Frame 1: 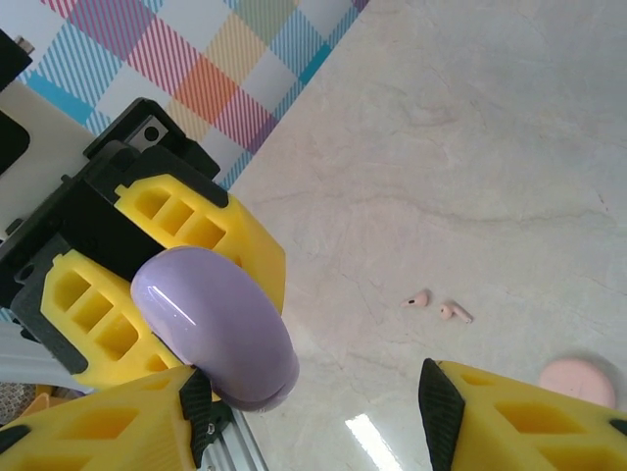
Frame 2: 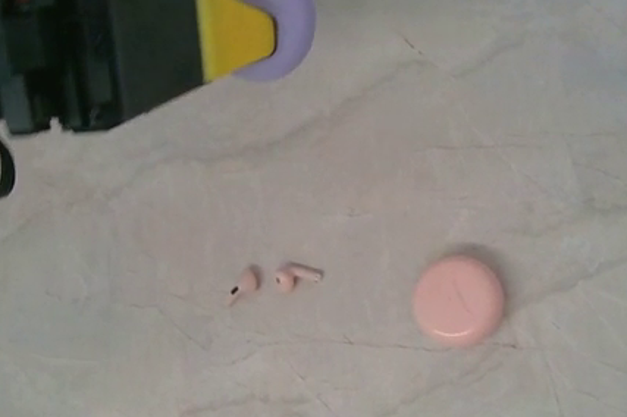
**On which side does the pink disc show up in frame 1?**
right

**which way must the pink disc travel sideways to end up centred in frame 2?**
left

